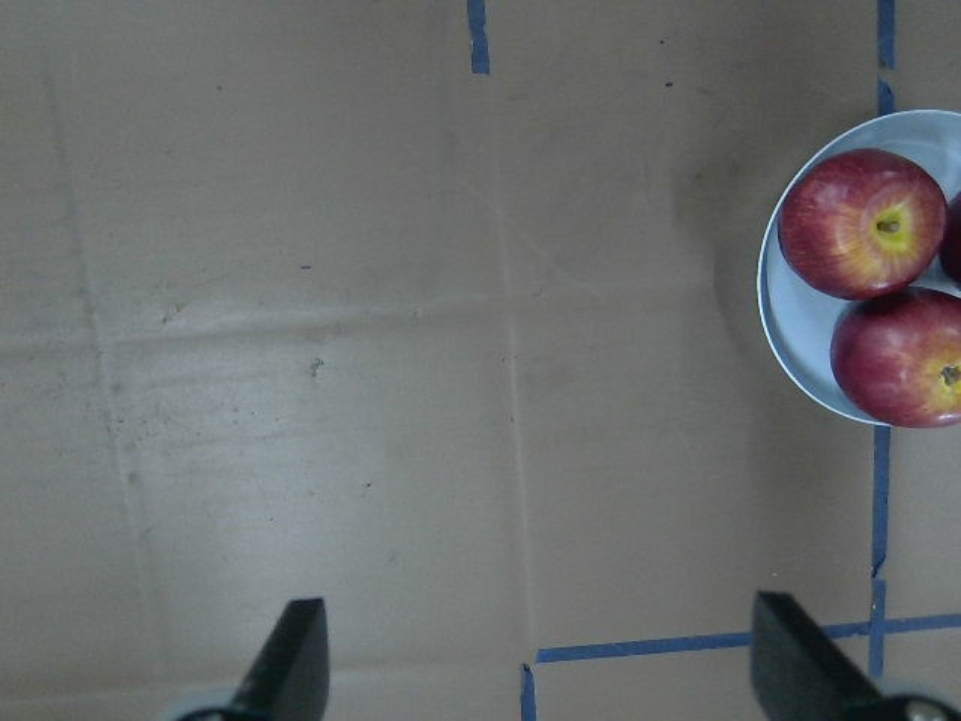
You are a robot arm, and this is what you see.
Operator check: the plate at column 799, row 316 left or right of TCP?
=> right
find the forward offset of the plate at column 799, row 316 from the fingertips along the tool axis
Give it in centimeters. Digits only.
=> 27
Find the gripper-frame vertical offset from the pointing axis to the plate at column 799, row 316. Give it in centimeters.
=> up 6
